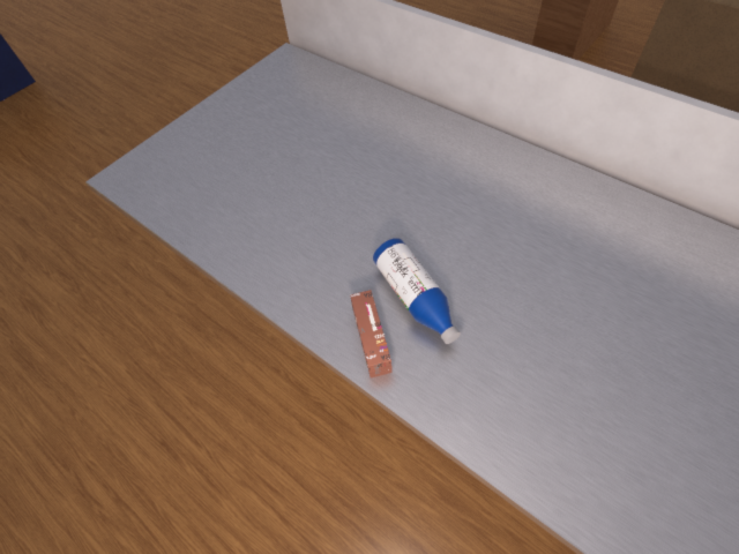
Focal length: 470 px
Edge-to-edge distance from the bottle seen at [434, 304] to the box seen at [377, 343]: 40 millimetres
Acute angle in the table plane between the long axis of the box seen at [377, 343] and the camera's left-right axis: 76 deg
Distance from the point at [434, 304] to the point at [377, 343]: 116 millimetres
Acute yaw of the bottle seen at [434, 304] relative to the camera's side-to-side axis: 61 deg
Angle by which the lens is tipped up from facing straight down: 34 deg
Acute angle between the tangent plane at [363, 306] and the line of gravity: 90 deg
